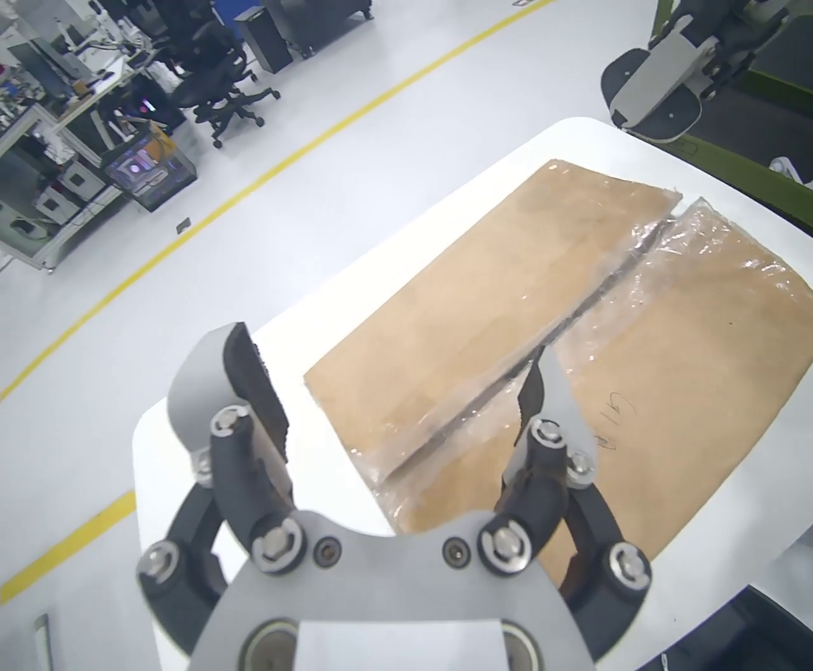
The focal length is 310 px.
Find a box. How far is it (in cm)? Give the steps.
Location: (507, 300)
Edge pixels: (453, 243), (696, 512)
Apparent size = sqrt((696 - 453)^2 + (512 - 243)^2) = 363 px
Physical size ≈ 24.1 cm
Depth = focal length * physical size / apparent size = 310 * 24.1 / 363 = 20.6 cm
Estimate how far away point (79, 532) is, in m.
1.20
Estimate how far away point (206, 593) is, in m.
0.07
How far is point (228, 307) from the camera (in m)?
1.51
